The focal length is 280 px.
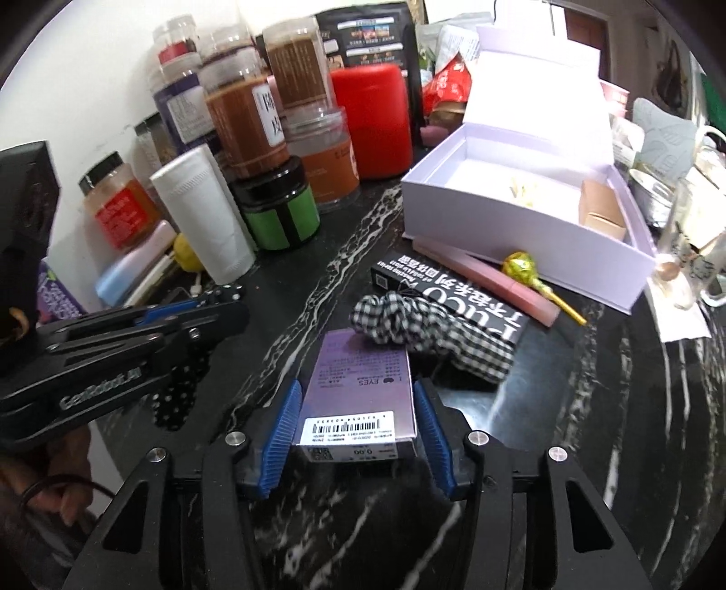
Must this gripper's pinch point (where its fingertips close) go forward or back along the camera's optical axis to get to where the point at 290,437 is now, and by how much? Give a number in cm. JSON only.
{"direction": "back", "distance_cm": 3.3}

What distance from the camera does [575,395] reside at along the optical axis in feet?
0.42

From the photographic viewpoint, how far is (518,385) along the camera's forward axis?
0.14m

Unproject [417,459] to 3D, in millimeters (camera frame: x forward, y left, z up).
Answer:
(132, -32, -80)

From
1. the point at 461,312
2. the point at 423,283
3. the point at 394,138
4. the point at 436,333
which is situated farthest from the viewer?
the point at 394,138

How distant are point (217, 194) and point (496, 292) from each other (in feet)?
0.79

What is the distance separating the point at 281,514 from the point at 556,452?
139 mm

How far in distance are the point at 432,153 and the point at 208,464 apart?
0.29 meters

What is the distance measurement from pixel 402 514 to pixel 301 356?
0.12 metres

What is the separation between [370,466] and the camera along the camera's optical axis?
134mm

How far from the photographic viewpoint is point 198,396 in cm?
18.0

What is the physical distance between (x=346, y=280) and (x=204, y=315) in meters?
0.13

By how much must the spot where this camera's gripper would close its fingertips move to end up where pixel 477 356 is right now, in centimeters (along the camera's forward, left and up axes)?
(1.3, -6.5, 1.1)

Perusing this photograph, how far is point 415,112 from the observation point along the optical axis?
0.36m

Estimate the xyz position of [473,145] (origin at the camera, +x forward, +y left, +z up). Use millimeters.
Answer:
(322, -165, 232)

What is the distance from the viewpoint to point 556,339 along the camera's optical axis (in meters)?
0.16

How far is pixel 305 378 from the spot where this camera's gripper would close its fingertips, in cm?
5.9

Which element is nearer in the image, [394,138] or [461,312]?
[461,312]

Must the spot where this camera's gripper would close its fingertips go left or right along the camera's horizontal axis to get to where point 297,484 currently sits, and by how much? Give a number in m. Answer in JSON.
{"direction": "left", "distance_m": 0.034}

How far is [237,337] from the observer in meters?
0.21

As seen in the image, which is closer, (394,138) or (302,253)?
(302,253)

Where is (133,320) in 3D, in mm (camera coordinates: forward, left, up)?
(127, 132, -6)

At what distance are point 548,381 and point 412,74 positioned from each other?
437 millimetres

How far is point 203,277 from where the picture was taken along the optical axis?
0.897 feet

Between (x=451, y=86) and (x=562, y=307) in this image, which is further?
(x=451, y=86)

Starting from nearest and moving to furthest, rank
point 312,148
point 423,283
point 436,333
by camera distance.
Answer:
point 436,333 < point 423,283 < point 312,148

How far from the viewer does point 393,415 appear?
0.10 m
